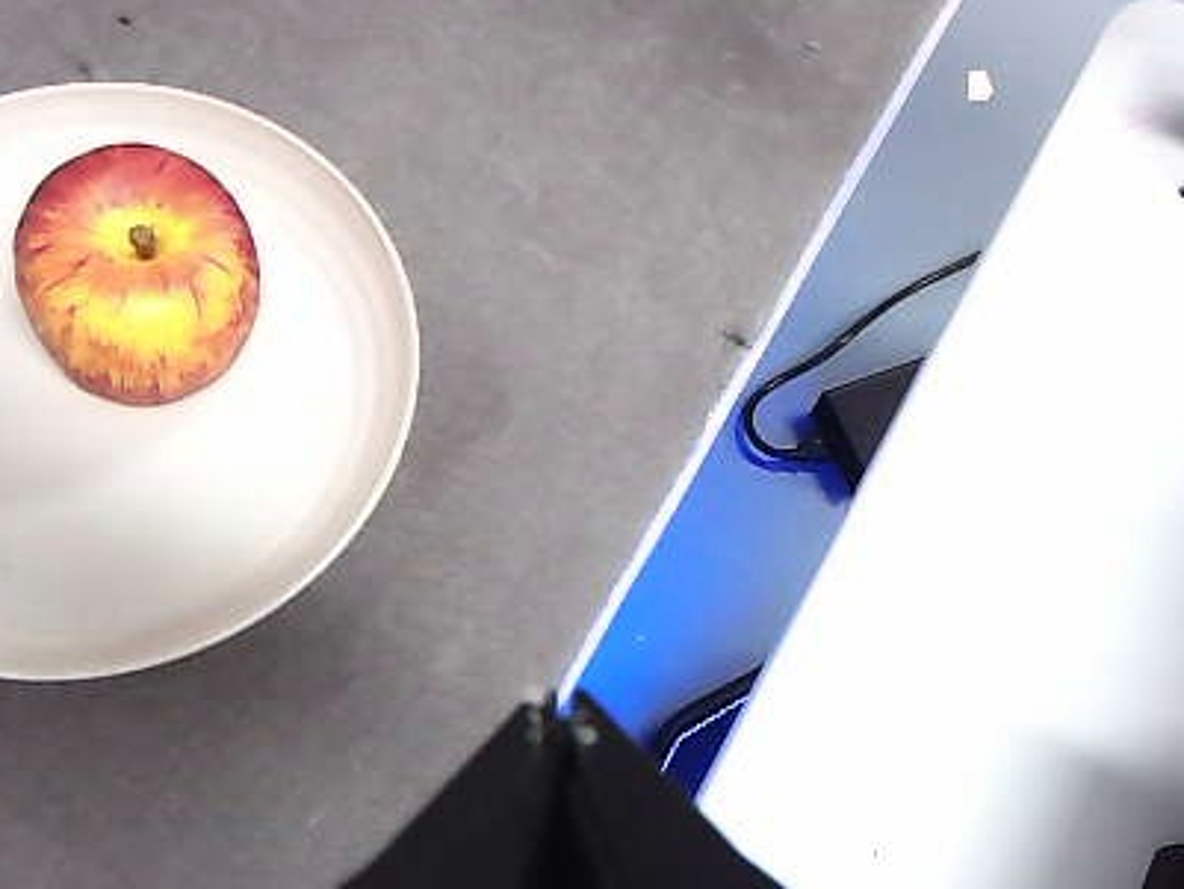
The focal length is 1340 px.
Comparing the plate at (16, 524) and the apple, the physically smaller object is the apple.
The answer for where the apple is vertically in the image relative to the plate at (16, 524) is up.
